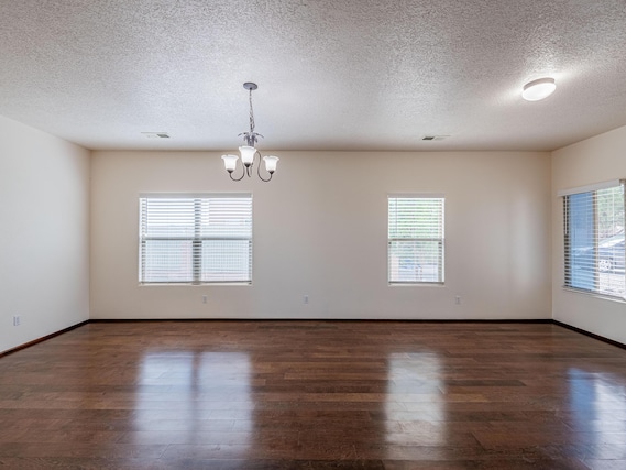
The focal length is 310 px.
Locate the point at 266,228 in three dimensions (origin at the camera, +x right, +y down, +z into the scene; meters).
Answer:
(-0.72, -0.10, 4.82)

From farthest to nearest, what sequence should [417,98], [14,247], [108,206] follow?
[108,206]
[14,247]
[417,98]

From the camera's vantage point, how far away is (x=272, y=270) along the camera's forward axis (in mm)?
4822

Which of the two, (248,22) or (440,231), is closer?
(248,22)

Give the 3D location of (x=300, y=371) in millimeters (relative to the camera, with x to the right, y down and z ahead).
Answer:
(-119, 1321, 3018)

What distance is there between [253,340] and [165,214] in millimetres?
2474

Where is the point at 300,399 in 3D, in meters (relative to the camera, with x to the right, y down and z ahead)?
(-0.10, 1.31, 2.50)

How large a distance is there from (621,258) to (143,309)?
6.50 m

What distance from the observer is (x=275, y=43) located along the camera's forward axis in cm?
212

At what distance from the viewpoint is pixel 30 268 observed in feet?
12.2

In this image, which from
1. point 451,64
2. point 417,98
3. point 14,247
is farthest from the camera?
point 14,247

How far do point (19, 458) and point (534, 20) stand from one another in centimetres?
406

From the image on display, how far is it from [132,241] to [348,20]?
438cm

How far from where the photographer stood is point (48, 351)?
3.52 metres

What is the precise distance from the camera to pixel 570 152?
4.57 m

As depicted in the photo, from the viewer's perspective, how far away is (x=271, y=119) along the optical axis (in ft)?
11.5

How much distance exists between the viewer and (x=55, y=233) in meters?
4.11

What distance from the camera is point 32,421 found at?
7.15ft

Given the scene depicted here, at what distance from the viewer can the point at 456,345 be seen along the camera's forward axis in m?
3.79

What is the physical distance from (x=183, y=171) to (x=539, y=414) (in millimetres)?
5024

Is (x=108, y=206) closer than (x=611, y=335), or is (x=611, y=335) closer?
(x=611, y=335)

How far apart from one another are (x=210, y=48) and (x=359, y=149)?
290 cm

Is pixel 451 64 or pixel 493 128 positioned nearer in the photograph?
pixel 451 64
